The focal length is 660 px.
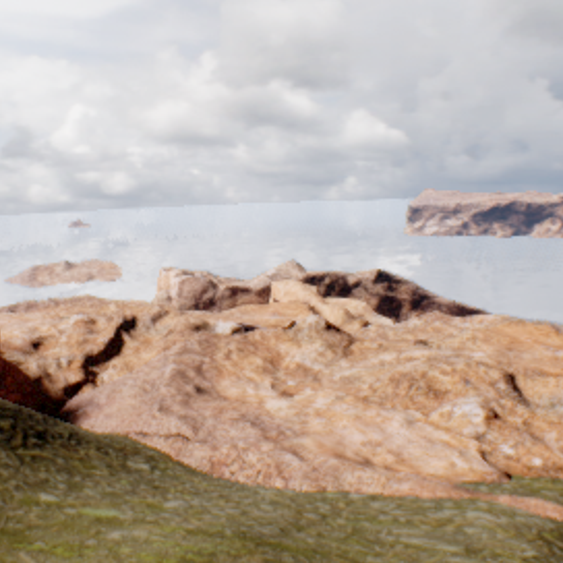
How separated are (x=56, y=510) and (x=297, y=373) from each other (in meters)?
33.5

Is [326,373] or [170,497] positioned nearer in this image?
[170,497]

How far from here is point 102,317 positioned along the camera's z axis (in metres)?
72.5

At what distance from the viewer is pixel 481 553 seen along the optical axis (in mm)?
22690

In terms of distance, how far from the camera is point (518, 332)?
61898 mm

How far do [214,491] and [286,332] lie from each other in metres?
35.2

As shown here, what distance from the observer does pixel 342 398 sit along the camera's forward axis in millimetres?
45259

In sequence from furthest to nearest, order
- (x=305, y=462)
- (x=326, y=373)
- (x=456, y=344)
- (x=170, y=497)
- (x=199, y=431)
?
(x=456, y=344)
(x=326, y=373)
(x=199, y=431)
(x=305, y=462)
(x=170, y=497)

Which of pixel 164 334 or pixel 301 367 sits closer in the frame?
pixel 301 367

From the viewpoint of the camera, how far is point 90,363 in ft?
201

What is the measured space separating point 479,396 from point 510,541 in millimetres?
20097

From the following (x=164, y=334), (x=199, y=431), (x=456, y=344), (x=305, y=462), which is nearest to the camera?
(x=305, y=462)

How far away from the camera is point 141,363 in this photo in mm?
61973

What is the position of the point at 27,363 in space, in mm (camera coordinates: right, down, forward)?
(-22881, 7398, 58517)

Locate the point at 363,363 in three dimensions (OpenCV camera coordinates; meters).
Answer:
(6.30, 6.59, 57.36)

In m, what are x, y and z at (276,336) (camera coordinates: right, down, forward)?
(-0.91, 5.12, 64.51)

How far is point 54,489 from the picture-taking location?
1002 inches

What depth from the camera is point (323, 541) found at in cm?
2305

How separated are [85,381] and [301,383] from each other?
19.4m

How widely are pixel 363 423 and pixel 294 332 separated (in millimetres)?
23421

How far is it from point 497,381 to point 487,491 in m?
15.7

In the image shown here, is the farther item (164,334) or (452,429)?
(164,334)

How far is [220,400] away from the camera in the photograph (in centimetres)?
4563
